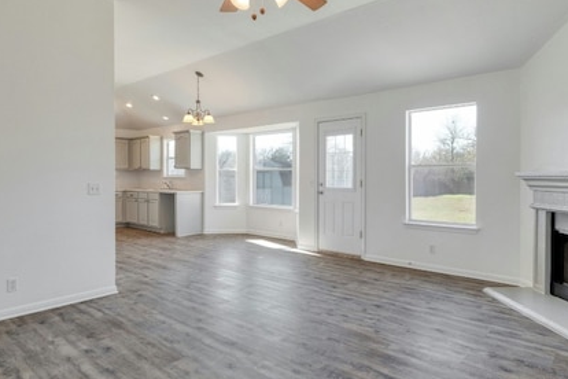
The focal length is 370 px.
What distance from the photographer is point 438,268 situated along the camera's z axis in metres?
4.83

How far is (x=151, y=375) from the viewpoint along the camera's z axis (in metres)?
2.39

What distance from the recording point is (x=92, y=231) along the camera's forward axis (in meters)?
3.86

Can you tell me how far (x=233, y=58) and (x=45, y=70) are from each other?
8.45ft

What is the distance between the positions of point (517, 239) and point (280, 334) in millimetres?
3073

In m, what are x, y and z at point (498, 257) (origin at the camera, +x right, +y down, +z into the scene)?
(2.58, 0.81, 4.33)

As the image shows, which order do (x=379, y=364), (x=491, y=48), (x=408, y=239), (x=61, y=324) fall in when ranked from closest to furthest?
(x=379, y=364), (x=61, y=324), (x=491, y=48), (x=408, y=239)

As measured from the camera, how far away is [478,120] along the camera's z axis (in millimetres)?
4448

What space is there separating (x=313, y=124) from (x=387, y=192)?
1.78 metres

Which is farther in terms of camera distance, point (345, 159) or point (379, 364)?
point (345, 159)

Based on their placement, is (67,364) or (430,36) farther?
(430,36)

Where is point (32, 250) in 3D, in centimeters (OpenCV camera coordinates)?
(-227, 55, 349)

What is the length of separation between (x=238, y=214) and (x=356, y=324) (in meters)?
5.41

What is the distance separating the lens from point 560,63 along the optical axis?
135 inches

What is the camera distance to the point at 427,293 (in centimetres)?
395

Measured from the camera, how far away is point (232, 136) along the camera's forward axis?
8224 millimetres

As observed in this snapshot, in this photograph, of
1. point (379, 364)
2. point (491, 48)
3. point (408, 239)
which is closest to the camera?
point (379, 364)

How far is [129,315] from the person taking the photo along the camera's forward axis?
3.42 m

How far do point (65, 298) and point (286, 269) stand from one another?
2520 millimetres

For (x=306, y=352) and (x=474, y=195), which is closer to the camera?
(x=306, y=352)

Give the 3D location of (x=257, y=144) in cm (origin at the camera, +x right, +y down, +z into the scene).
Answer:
(-56, -98, 808)

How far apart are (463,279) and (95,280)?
13.7 feet

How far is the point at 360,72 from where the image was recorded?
4933 mm
